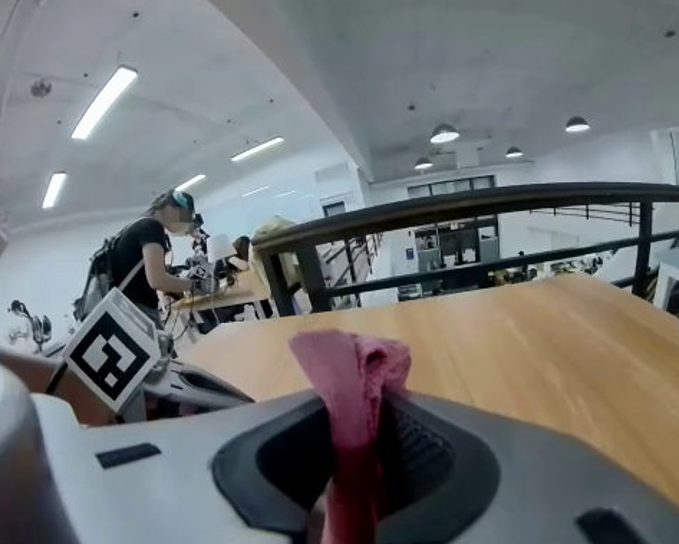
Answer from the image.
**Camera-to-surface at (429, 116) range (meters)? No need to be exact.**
3.8 meters

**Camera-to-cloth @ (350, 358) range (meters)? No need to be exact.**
0.1 meters

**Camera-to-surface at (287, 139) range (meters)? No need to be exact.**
4.5 meters

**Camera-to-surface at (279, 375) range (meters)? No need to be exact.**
0.4 meters

